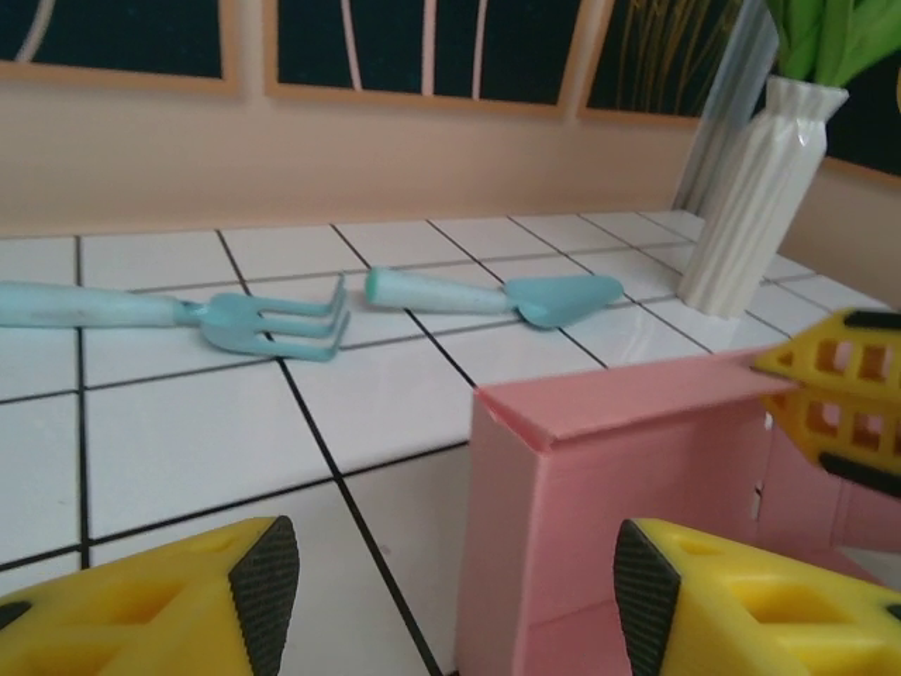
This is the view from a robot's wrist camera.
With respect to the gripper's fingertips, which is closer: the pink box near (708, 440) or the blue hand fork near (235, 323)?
pink box
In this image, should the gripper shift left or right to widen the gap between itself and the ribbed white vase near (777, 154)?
left
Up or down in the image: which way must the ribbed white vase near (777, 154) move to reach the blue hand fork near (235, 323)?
down
